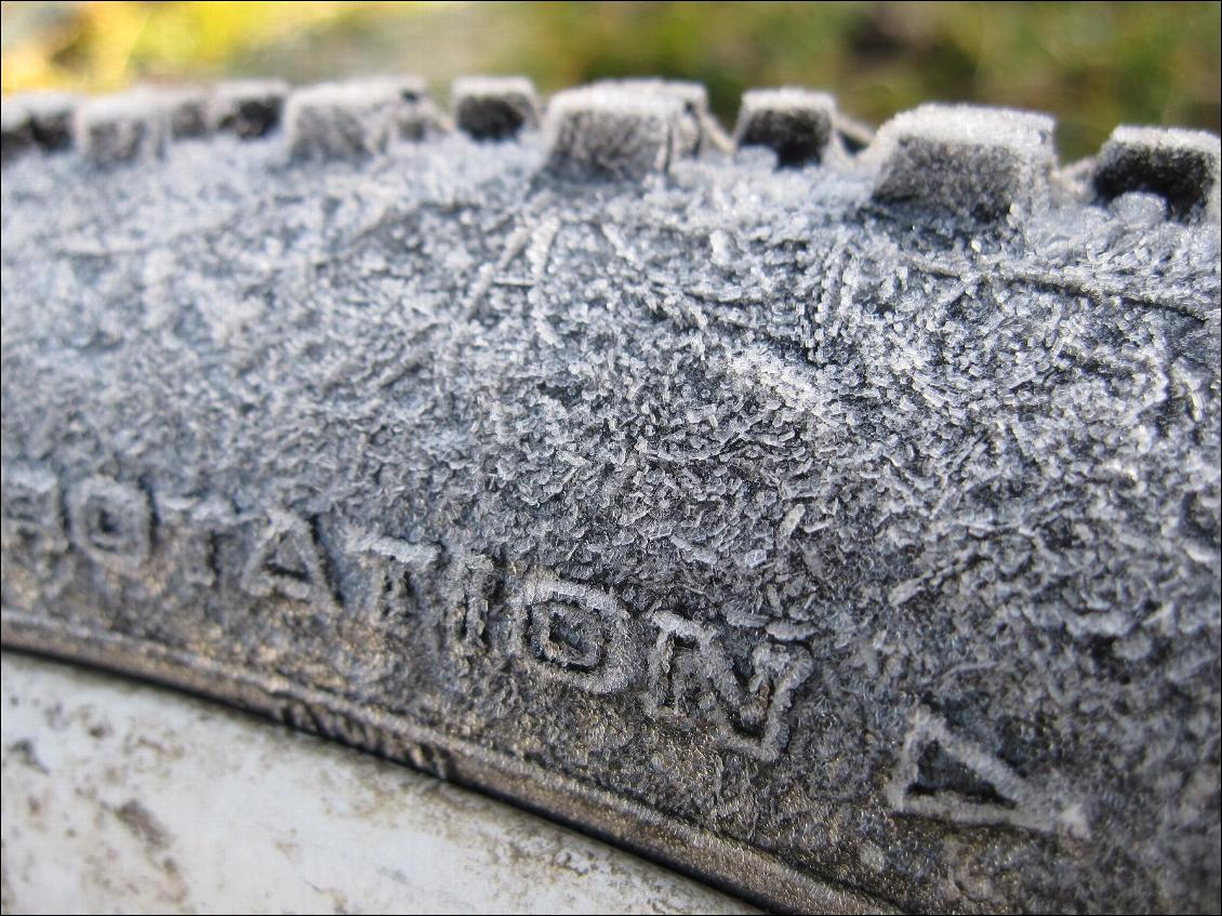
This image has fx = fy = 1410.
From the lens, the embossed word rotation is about 3.1 inches away.
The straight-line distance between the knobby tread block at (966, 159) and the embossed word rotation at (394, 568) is 1.5 inches.
